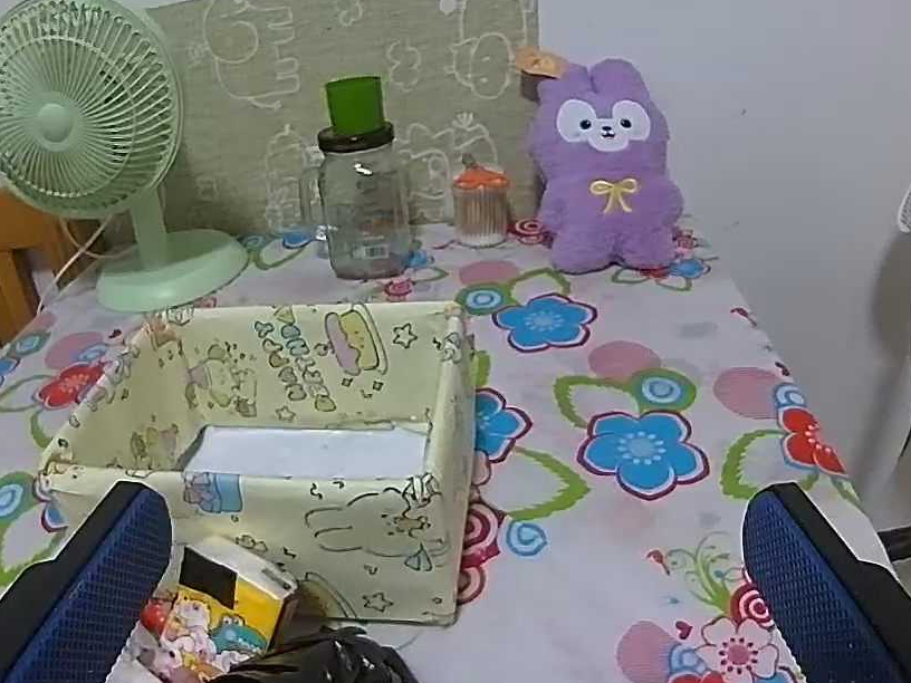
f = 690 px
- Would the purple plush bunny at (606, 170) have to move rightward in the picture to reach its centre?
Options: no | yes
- no
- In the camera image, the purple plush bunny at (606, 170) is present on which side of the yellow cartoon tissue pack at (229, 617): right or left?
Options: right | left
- right
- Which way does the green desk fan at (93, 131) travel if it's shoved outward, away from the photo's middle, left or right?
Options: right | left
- left
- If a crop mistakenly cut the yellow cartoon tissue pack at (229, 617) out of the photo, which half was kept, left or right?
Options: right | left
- right
